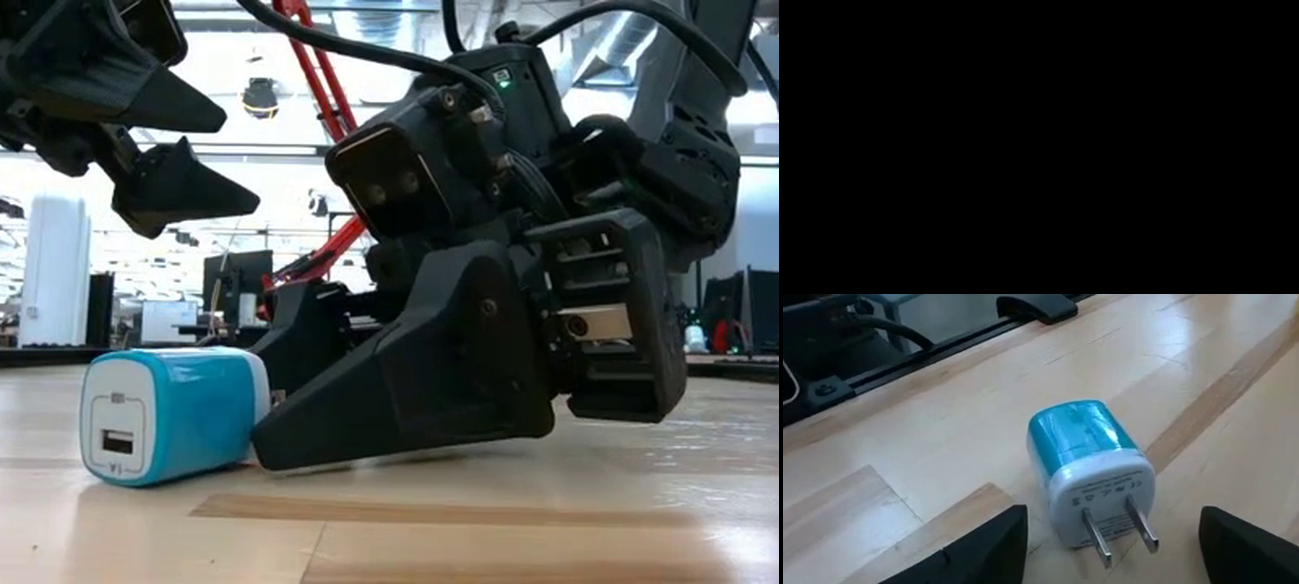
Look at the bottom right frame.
Prompt: What depth does the camera see the small blue-and-white plug-in charger at (1086, 469) at?
Response: 89 millimetres.

Prompt: Can you tell how far the surface at (977, 568) is from the camera?
Response: 69 millimetres.

Prompt: please estimate depth for the surface at (1160, 403)
Response: 159 millimetres.

Prompt: Depth of the surface at (1163, 529) from the viewer?
Response: 108 millimetres.

Prompt: camera-to-surface at (863, 425) minus camera-to-surface at (1145, 488)?
Response: 76 millimetres.

Prompt: what is distance of the surface at (1156, 399) to the camera
Response: 162 millimetres.

Prompt: From the camera's point of view, is the surface at (858, 361) more than 86 millimetres away? Return a boolean.
Response: True

Prompt: Estimate, in the real 3D scene, the distance from the surface at (1156, 399) to the small blue-and-white plug-in charger at (1086, 469).
Response: 87 millimetres.

